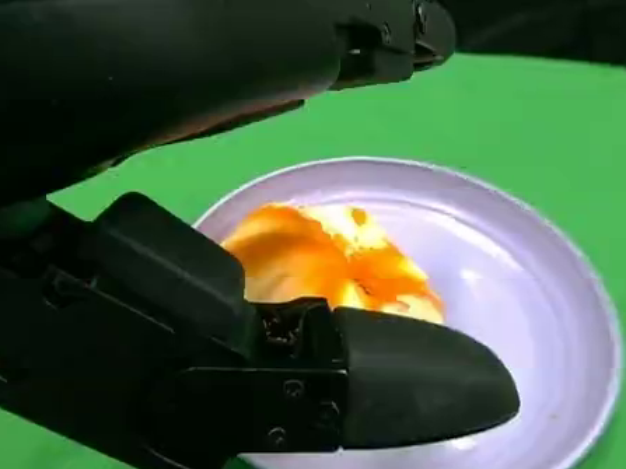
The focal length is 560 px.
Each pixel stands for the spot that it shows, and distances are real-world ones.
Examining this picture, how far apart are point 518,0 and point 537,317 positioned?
26.52 inches

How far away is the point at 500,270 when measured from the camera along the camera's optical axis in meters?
0.274

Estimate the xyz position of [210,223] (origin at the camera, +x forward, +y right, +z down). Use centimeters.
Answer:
(26.9, -4.9, -0.5)

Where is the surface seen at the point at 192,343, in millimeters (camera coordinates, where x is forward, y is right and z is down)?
(91, -19, 18)

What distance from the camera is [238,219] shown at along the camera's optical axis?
0.281 meters

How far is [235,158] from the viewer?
1.167 ft

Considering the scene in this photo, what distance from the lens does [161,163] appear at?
13.78 inches

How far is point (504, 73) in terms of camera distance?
1.555ft

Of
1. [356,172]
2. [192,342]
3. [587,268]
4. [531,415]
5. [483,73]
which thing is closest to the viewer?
[192,342]

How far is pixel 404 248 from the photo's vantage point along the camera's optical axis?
0.948ft

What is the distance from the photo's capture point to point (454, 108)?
0.421 m

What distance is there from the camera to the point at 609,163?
0.372 metres

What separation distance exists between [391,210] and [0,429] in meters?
0.203

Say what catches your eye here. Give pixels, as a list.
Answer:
- bread (331, 259)

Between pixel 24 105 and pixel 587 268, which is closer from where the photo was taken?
pixel 24 105

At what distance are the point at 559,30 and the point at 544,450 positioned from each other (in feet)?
2.516

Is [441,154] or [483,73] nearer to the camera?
[441,154]
